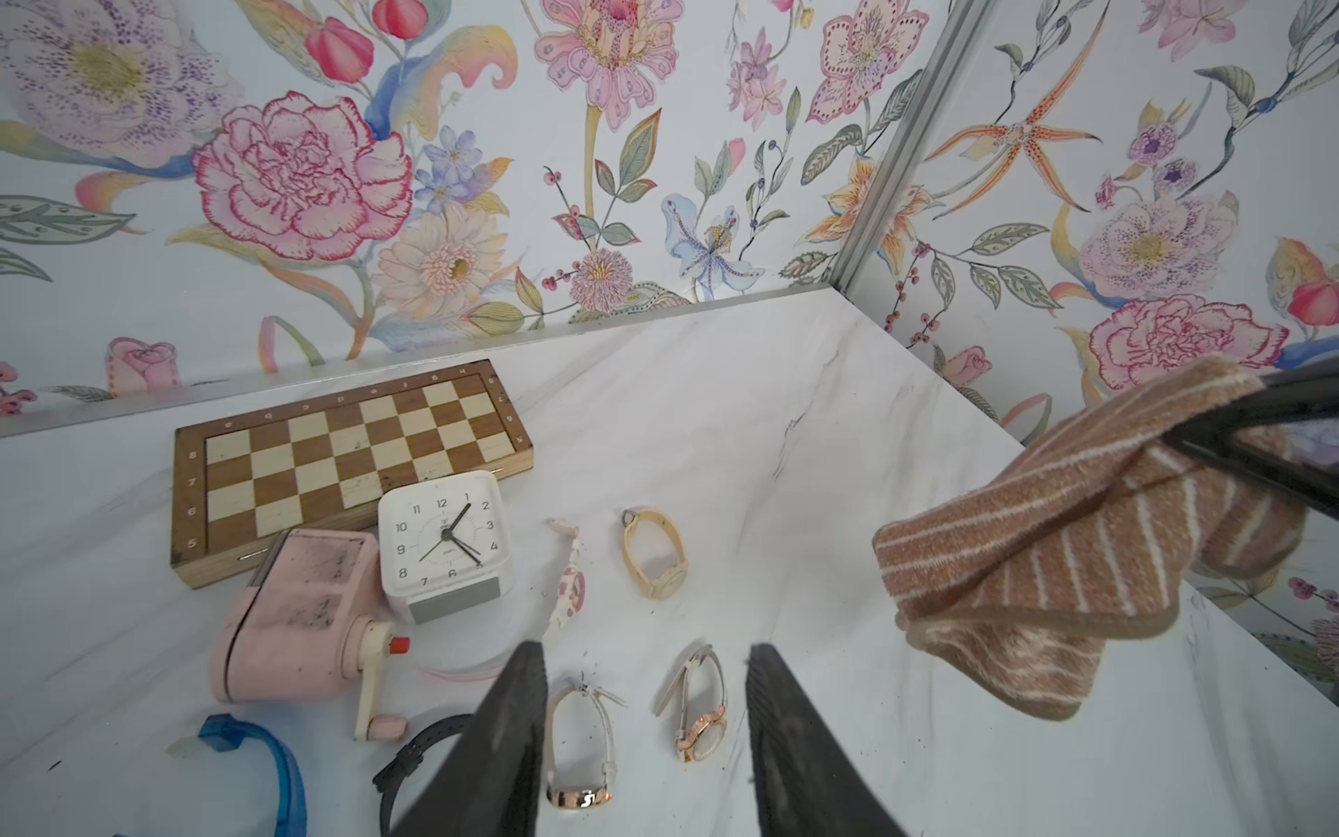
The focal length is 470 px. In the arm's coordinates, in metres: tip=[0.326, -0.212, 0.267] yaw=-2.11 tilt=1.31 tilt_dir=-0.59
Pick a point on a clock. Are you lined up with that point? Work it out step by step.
Clock: at (441, 543)
Where the gripper would land if it went straight down: below the image
Error right in the image ≈ -0.117 m
Error up in the image ≈ 0.150 m
Image right, in the arm's axes = (cos(yaw), sin(yaw)) = (cos(-2.11), sin(-2.11)) = (-0.513, -0.858)
Image up, in the arm's axes = (-sin(yaw), cos(yaw)) = (0.858, -0.513)
Move = error right * image right + error up * image up = -0.117 * (-0.513, -0.858) + 0.150 * (0.858, -0.513) = (0.189, 0.023) m
New position = tip + move = (0.326, -0.212) + (0.189, 0.023) = (0.515, -0.189) m
Length of the move = sqrt(0.189^2 + 0.023^2) = 0.190 m
Lined up (within 0.02 m)? 0.190 >= 0.02, so no
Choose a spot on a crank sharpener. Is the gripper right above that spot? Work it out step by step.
Crank sharpener: at (296, 622)
Where the gripper would land if it went straight down: below the image
Error right in the image ≈ -0.173 m
Error up in the image ≈ 0.084 m
Image right, in the arm's axes = (cos(yaw), sin(yaw)) = (cos(-2.11), sin(-2.11)) = (-0.513, -0.858)
Image up, in the arm's axes = (-sin(yaw), cos(yaw)) = (0.858, -0.513)
Move = error right * image right + error up * image up = -0.173 * (-0.513, -0.858) + 0.084 * (0.858, -0.513) = (0.161, 0.105) m
New position = tip + move = (0.326, -0.212) + (0.161, 0.105) = (0.487, -0.107) m
Length of the move = sqrt(0.161^2 + 0.105^2) = 0.192 m
Lined up (within 0.02 m)? 0.192 >= 0.02, so no
